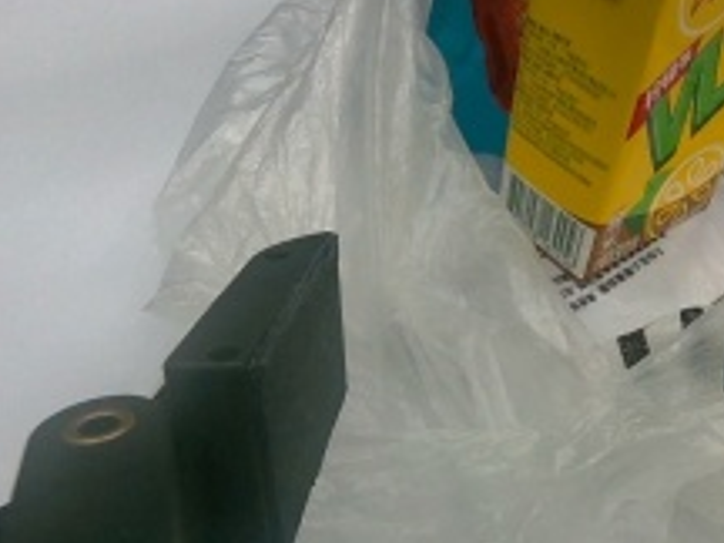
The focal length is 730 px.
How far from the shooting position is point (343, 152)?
175mm

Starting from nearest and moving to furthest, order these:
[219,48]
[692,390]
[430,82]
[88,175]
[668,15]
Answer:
[692,390], [668,15], [430,82], [88,175], [219,48]

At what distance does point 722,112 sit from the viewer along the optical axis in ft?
0.659

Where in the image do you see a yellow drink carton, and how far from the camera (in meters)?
[645, 78], 0.166 meters

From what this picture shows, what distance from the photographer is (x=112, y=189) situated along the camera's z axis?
10.00 inches

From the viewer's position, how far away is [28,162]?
263 mm

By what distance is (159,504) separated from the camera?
0.212 feet

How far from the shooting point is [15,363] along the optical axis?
0.205m

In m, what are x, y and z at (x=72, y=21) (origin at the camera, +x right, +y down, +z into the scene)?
(-0.115, -0.101, 0.327)

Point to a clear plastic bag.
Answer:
[454, 460]

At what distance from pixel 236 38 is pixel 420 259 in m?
0.193

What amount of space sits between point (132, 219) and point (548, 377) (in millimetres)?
153

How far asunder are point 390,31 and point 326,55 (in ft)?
0.055

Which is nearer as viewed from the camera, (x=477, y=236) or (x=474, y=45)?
(x=477, y=236)

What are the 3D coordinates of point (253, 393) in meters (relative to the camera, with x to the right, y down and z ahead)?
(-0.011, 0.013, 0.076)

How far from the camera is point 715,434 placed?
0.125 meters

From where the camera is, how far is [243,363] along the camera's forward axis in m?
0.077

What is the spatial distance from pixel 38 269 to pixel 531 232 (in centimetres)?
14.5
